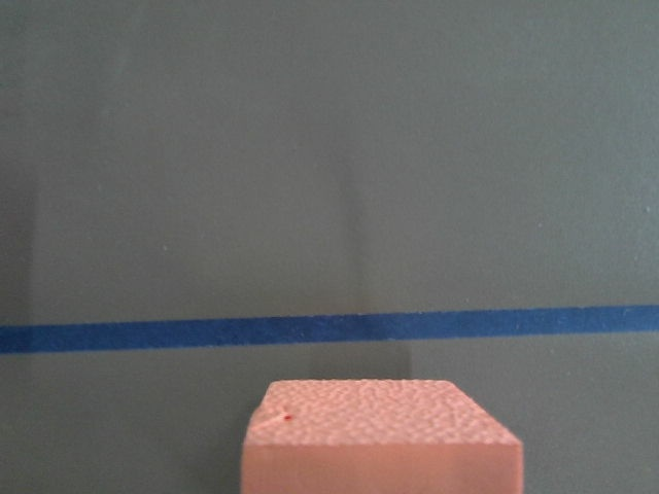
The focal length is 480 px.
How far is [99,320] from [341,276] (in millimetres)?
88

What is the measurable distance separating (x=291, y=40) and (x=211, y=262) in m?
0.088

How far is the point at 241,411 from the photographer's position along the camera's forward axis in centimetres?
17.0

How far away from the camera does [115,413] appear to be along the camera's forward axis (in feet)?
0.552

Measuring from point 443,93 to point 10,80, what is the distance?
0.159 m

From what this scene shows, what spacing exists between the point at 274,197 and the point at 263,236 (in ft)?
0.049

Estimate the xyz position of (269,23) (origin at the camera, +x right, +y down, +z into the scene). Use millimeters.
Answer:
(-22, -84, 178)

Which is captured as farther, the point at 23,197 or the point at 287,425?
the point at 23,197

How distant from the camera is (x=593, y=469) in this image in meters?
0.173

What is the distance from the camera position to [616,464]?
17.3cm

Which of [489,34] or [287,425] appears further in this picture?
[489,34]

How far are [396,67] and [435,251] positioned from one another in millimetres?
70

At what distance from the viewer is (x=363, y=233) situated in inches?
6.89

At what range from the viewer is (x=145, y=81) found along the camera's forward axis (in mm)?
176

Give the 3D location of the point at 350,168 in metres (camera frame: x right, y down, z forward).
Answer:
(0.008, -0.030, 0.176)

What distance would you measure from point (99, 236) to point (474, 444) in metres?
0.141

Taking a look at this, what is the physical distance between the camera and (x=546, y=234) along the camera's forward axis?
0.582 ft

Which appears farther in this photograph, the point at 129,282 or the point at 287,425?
the point at 129,282

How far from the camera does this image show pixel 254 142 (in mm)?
175

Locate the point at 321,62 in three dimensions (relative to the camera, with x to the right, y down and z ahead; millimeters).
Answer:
(-3, -70, 178)

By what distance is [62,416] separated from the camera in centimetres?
16.8
